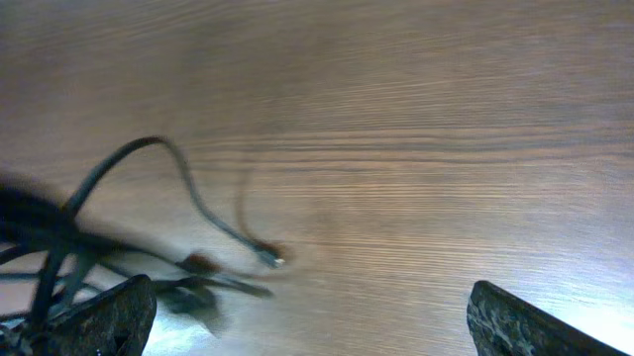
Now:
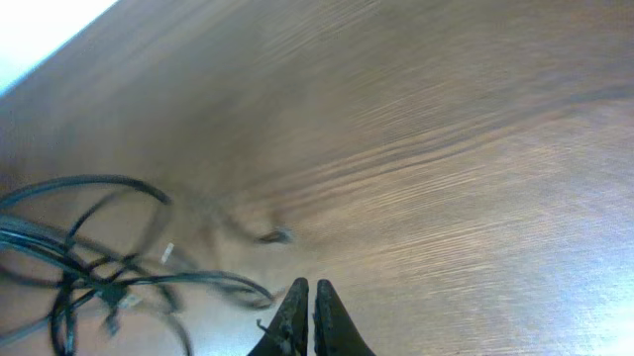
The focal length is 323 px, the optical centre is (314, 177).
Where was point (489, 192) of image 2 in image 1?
[514, 214]
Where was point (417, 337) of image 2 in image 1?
[387, 340]
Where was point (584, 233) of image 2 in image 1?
[601, 286]
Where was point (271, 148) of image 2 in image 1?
[280, 95]
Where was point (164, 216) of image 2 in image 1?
[138, 138]
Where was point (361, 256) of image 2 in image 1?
[351, 243]
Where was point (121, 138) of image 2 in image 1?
[101, 32]
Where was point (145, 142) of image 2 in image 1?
[129, 45]
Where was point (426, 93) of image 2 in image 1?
[480, 82]
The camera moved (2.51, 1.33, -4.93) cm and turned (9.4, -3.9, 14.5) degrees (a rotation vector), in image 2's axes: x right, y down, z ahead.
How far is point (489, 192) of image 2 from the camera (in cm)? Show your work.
Match in image 1: (514, 214)
Lens distortion: small
With the camera's turn undone = (514, 214) rotated by (-9.4, 3.9, -14.5) degrees = (560, 213)
Shift in x = 560 - 489 = 71 px
Pixels from centre = 560 - 314 = 246 px
Depth = (focal length * move right - pixels from centre * move ahead) / shift = (323 * 2.51 - 246 * (-4.93)) / 71 = (810.73 - (-1212.78)) / 71 = 2023.51 / 71 = 28.5 cm
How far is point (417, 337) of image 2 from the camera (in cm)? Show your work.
Match in image 1: (387, 340)
Lens distortion: small
With the camera's turn undone = (387, 340) rotated by (-9.4, 3.9, -14.5) degrees = (470, 387)
Shift in x = 470 - 417 = 53 px
Pixels from centre = 470 - 314 = 156 px
Depth = (focal length * move right - pixels from centre * move ahead) / shift = (323 * 2.51 - 156 * (-4.93)) / 53 = (810.73 - (-769.08)) / 53 = 1579.81 / 53 = 29.8 cm
